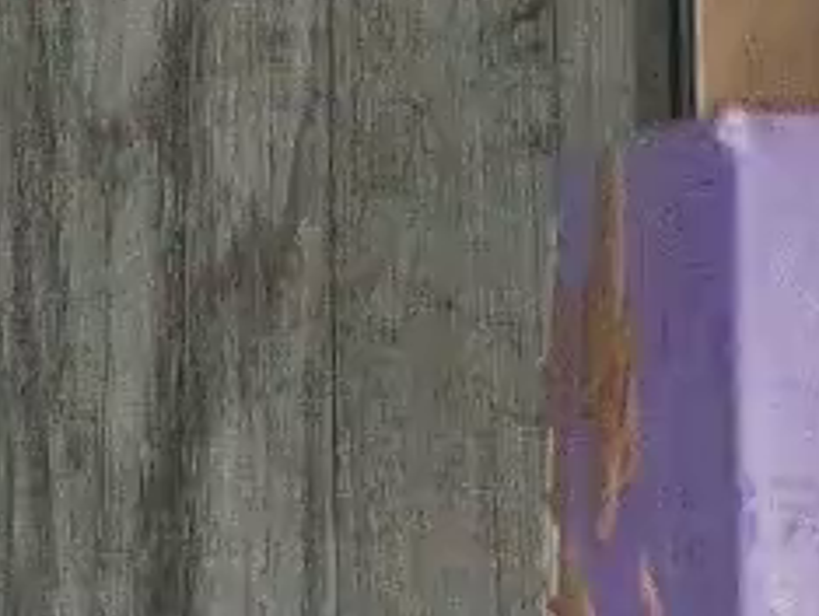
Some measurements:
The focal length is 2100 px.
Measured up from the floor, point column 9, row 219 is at 0 millimeters.
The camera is 433 millimeters above the floor.
